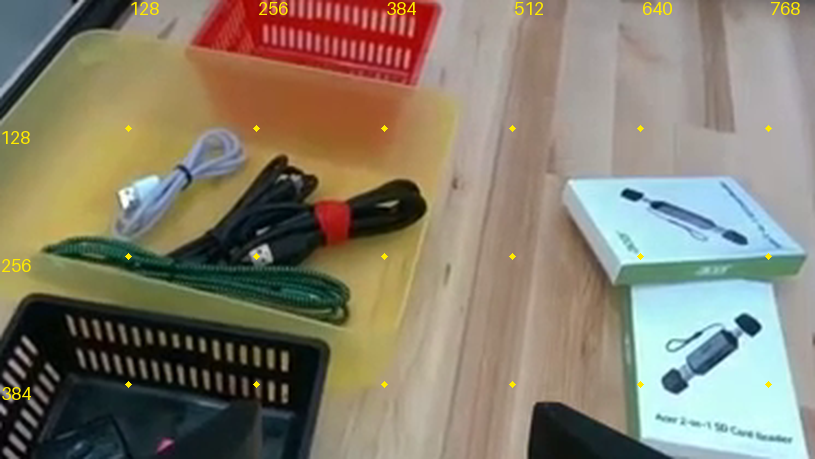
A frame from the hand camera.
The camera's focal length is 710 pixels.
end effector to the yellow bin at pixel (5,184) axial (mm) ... 316
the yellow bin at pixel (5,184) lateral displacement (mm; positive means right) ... -205
